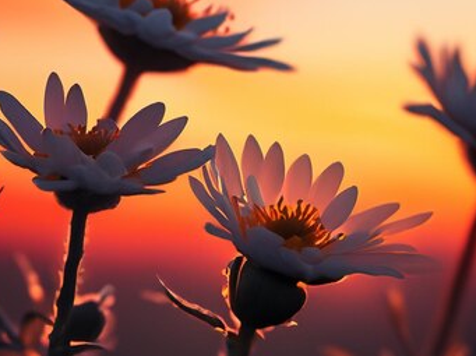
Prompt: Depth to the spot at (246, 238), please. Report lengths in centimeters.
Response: 26.4 centimeters

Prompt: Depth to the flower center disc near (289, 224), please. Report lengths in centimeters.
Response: 28.3 centimeters

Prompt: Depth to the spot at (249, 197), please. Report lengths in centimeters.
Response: 28.3 centimeters

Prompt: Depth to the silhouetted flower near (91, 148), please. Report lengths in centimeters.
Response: 28.0 centimeters

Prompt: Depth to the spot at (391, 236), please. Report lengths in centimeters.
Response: 27.9 centimeters

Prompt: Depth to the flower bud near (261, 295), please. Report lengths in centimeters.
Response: 26.0 centimeters

